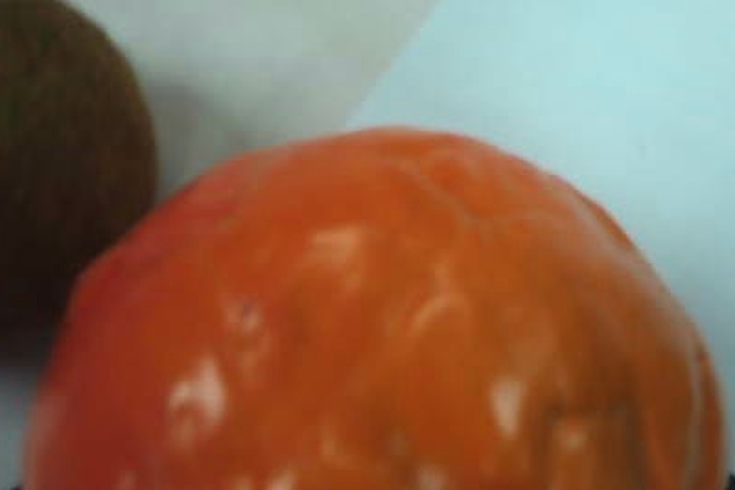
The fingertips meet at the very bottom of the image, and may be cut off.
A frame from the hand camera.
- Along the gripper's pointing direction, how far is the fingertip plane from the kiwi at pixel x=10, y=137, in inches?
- Around 1.3 inches.
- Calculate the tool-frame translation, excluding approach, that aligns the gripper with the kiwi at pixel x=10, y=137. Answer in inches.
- Left: 2.0 inches / up: 1.0 inches.
